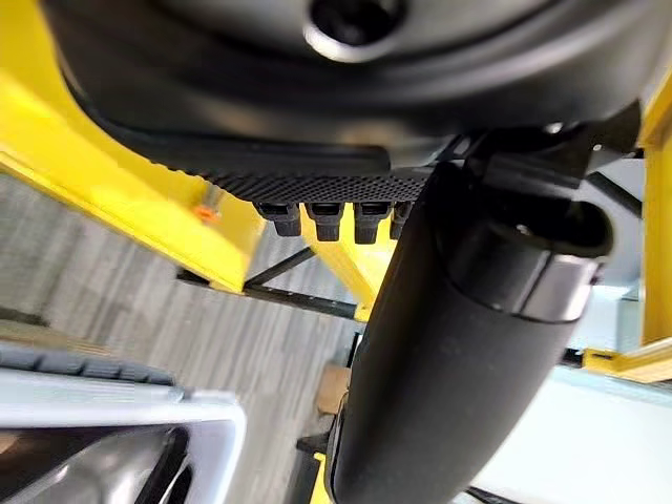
**Question:** Is pixel (482, 444) less than 1 inch away from where the picture was taken? Answer yes or no.
**Answer:** no

**Question:** how much farther is pixel (39, 247) compared to pixel (341, 132)
(Unit: inches) Just the number.
**Answer:** 19.0

**Question:** please estimate depth for pixel (111, 243)
(Unit: inches) Just the number.
**Answer:** 25.4

**Question:** If you stretched a string from pixel (111, 243) straight to pixel (39, 247), how long would it be, in inches? Just the number.
**Answer:** 4.6

**Question:** Compare pixel (453, 307) with pixel (231, 313): which one is closer to the camera?
**Answer:** pixel (453, 307)

**Question:** is pixel (453, 369) further away than 1.3 inches from cam
Answer yes or no.
**Answer:** yes

**Question:** Measure how far pixel (341, 132) and pixel (482, 444) are from each other. (Unit: inches) Just the number.
**Answer:** 3.0

**Question:** Checking: how far is pixel (453, 369) from pixel (453, 307), in inches? Just the number.
**Answer:** 0.6

